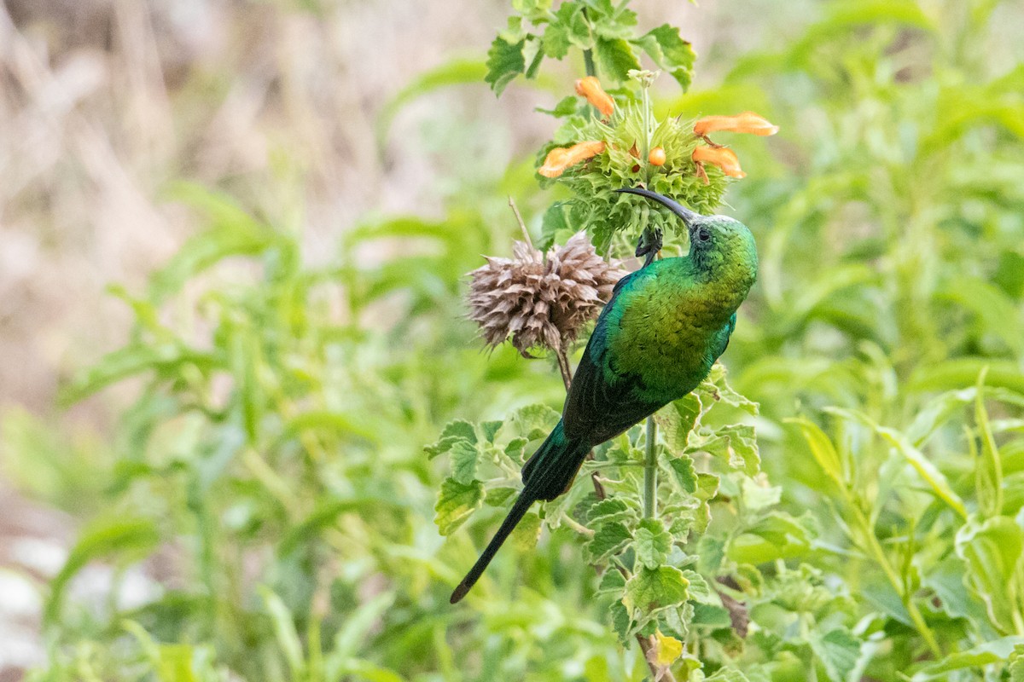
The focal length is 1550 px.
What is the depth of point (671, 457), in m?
0.450
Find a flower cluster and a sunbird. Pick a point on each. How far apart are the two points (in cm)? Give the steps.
Flower cluster: pixel (659, 153), depth ≈ 42.6 cm
Sunbird: pixel (641, 354), depth ≈ 43.0 cm
Offset across the image ≈ 5.5 cm
Depth offset = 43.0 - 42.6 = 0.4 cm
Straight-line distance = √(offset across the image² + depth offset²) = √(5.5² + 0.4²) = 5.5 cm
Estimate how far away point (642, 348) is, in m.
0.431
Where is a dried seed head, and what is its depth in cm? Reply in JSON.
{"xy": [541, 293], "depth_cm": 44.5}
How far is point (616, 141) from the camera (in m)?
0.442
